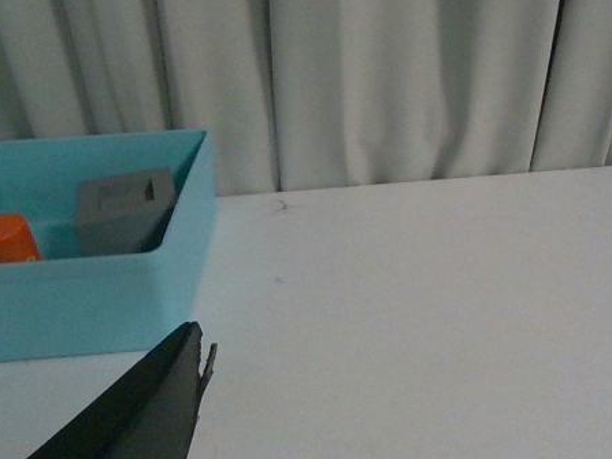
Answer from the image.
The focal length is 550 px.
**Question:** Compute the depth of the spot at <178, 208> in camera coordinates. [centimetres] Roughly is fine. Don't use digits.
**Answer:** forty-six centimetres

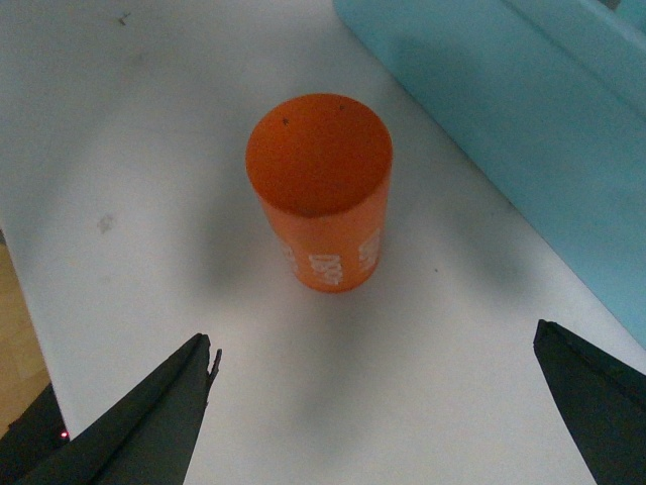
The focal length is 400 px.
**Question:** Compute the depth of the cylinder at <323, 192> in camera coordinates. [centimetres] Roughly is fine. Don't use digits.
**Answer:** twelve centimetres

